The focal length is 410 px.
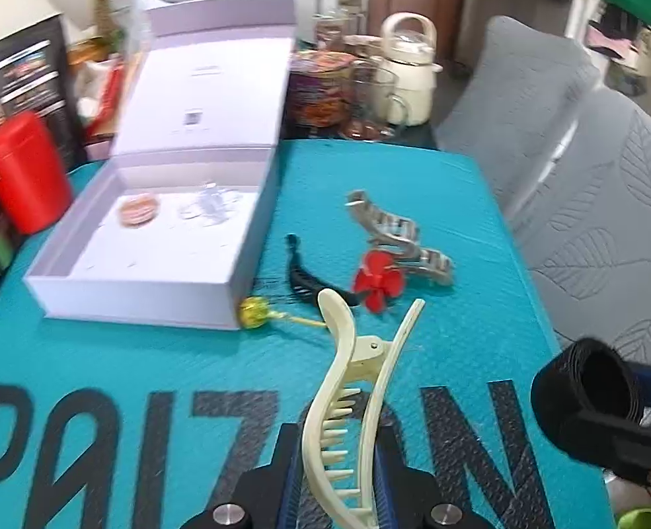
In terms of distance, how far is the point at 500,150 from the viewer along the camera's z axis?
752mm

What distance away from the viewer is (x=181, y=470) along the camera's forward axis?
0.256 metres

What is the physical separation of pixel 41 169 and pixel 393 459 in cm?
54.3

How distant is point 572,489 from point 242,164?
0.481 m

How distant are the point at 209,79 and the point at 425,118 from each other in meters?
0.366

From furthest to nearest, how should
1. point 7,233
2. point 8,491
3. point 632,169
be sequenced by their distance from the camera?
1. point 7,233
2. point 632,169
3. point 8,491

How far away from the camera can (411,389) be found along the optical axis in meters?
0.311

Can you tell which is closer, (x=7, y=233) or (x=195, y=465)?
(x=195, y=465)

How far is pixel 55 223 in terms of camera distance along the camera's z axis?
47.1cm

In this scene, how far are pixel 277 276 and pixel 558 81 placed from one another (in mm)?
639

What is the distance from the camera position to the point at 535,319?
0.358 m

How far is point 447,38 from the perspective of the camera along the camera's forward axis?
3.487 m

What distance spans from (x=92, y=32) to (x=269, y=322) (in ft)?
2.334

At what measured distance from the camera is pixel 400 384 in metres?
0.314

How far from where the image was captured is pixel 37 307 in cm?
36.6

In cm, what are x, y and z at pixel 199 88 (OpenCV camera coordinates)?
(-16.6, -23.9, 48.9)

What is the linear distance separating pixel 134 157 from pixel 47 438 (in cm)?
35.4

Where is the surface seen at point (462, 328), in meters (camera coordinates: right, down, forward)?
(0.126, 0.057, 0.354)

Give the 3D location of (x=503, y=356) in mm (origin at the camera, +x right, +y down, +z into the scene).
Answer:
(159, 78, 331)

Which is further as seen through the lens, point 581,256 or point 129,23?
point 129,23

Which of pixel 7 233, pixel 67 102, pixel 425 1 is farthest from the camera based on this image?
pixel 425 1

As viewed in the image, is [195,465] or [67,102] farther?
[67,102]

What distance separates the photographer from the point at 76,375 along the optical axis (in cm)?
30.8
